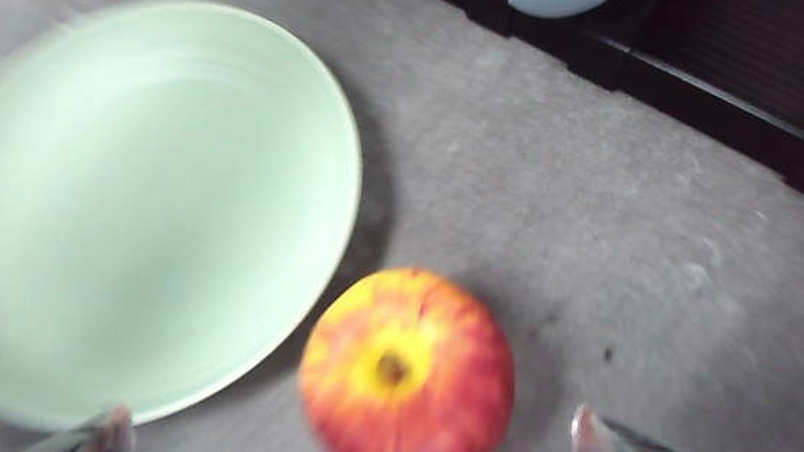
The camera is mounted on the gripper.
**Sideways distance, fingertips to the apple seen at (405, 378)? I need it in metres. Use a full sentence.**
The left/right gap between the gripper fingers and the apple seen at (405, 378) measures 0.015m right.

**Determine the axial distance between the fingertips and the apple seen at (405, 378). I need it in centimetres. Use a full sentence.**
The approach-axis offset between the TCP and the apple seen at (405, 378) is 6.0cm.

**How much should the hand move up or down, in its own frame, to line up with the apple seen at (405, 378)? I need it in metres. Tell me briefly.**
Move the gripper 0.021m down.

